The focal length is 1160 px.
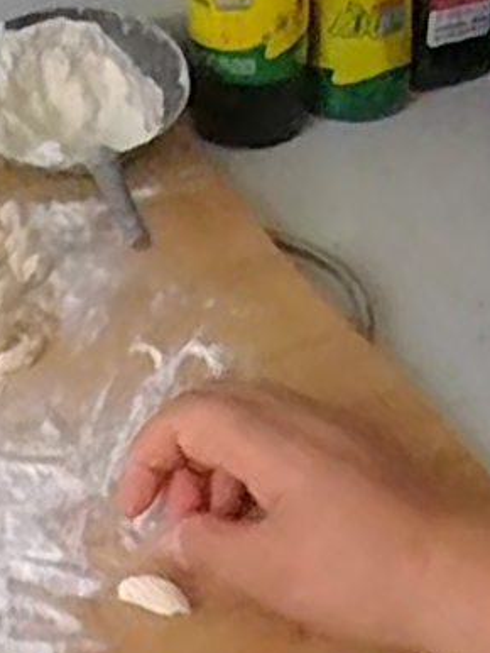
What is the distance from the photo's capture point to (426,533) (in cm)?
35.0

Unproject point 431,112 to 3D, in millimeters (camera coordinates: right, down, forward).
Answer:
(116, -133, 712)

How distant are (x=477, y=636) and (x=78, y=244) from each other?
0.285 metres

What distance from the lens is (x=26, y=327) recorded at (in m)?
0.501

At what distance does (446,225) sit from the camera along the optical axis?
24.08 inches

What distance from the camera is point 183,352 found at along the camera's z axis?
485 mm

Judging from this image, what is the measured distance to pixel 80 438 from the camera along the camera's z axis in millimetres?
448

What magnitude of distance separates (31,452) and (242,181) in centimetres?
23.7

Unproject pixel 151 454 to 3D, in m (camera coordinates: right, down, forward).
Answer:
(-0.030, 0.041, 0.394)

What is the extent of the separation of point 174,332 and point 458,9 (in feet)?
1.078

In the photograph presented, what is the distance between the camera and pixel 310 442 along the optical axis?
1.212 feet

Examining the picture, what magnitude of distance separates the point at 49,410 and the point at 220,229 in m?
0.142

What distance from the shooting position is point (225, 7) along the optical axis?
61.9cm

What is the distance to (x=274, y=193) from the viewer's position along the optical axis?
2.079ft

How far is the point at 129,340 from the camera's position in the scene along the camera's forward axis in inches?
19.38

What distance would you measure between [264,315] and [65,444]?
0.367 ft

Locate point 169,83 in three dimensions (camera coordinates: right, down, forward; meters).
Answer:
(-0.040, -0.129, 0.615)

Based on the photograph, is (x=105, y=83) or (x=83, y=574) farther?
(x=105, y=83)

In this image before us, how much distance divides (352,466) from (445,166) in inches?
13.13
